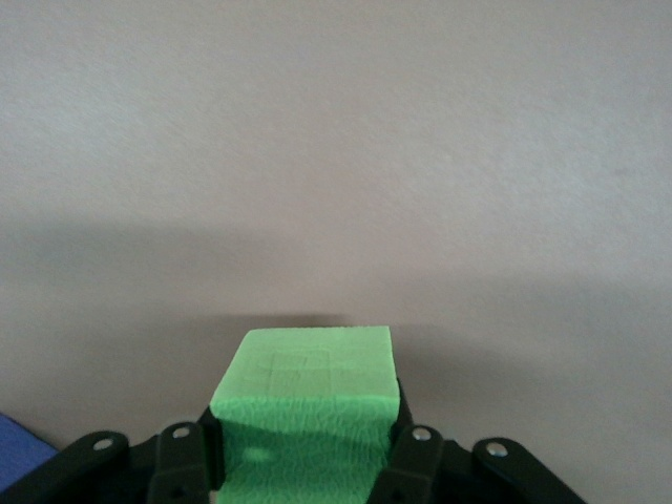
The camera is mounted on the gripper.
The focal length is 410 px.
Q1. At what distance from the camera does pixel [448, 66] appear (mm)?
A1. 202 millimetres

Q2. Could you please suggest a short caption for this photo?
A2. Block held in a gripper

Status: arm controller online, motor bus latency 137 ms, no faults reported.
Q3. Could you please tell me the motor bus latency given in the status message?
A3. 137 ms

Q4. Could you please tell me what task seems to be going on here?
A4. Gripping a block

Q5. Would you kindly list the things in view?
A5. A green block between two black gripper fingers, a plain greyish surface, and part of something blue at the left edge.

